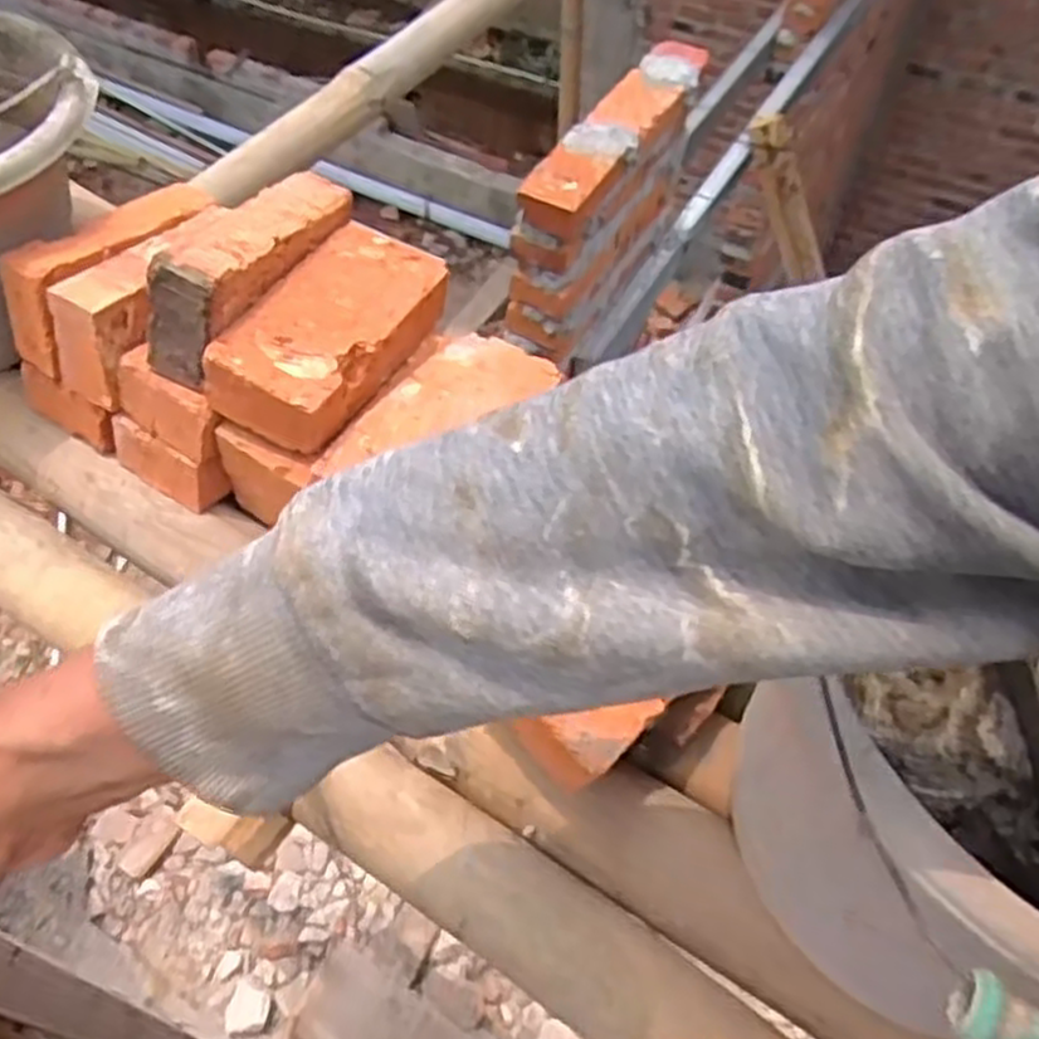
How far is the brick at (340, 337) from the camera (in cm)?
55.4
